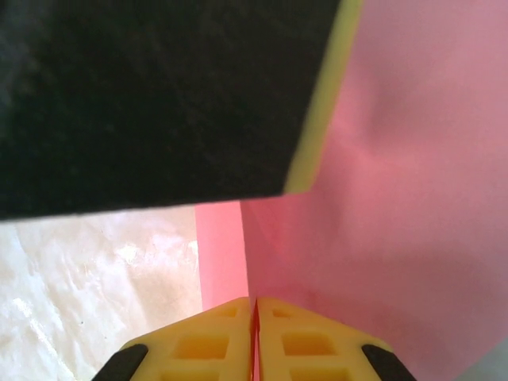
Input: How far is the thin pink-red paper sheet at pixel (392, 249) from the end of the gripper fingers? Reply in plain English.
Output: The straight-line distance between the gripper tips and the thin pink-red paper sheet is 44 mm.
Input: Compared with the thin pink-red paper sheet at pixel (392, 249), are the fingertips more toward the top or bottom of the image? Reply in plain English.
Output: The fingertips are closer to the bottom edge than the thin pink-red paper sheet at pixel (392, 249).
